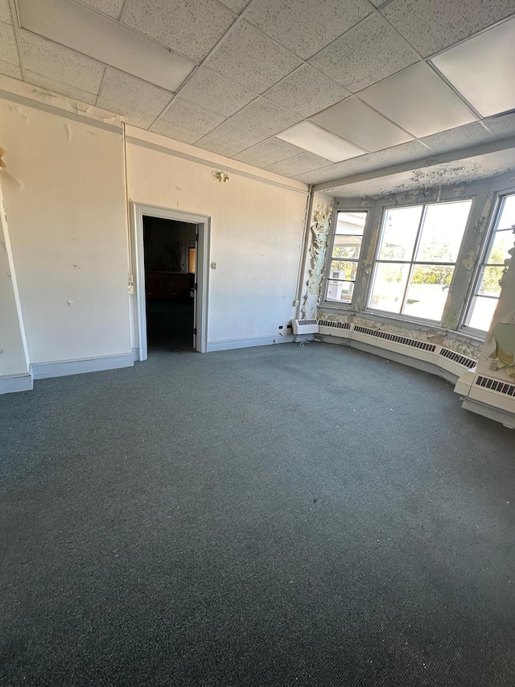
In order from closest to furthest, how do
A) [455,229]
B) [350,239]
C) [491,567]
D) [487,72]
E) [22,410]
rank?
[491,567] → [487,72] → [22,410] → [455,229] → [350,239]

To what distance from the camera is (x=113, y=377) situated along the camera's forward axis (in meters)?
3.32

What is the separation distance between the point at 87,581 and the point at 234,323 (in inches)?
148

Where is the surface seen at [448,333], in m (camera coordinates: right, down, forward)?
(2.87, -0.14, 4.07)

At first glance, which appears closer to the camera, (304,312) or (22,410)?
(22,410)

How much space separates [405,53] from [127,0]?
1793 mm

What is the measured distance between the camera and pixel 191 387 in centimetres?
320

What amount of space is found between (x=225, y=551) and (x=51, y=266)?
3.23 meters

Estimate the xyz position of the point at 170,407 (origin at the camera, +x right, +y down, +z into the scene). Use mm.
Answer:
(-874, 651, 2740)

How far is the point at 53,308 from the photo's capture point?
3.06 m

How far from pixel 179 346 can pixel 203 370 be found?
113 cm

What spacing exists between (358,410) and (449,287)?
266cm

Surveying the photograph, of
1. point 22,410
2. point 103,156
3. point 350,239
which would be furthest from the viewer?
point 350,239

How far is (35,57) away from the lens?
2.14m

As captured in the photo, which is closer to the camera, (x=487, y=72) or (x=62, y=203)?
(x=487, y=72)

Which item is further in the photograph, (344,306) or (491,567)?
(344,306)

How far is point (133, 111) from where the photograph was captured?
2.85m

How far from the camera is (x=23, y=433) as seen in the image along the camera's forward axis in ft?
7.19

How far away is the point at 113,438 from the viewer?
222cm

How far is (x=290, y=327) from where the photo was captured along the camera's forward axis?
216 inches

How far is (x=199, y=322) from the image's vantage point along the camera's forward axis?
4.41m

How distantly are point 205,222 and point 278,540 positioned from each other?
12.8 ft

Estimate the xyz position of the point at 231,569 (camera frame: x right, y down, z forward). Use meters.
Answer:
(-0.13, 1.12, 1.34)
